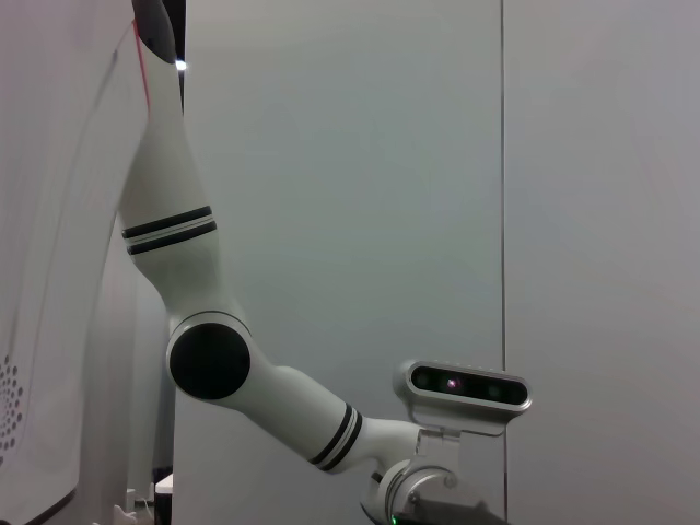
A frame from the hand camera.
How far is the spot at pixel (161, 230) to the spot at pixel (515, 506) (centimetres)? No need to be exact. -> 55cm
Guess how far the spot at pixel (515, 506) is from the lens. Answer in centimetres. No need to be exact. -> 80cm
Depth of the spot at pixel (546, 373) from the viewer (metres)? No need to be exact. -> 0.82m
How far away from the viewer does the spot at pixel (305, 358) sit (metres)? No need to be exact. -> 0.80m
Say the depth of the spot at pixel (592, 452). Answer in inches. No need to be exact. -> 32in
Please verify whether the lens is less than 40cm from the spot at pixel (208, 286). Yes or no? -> no
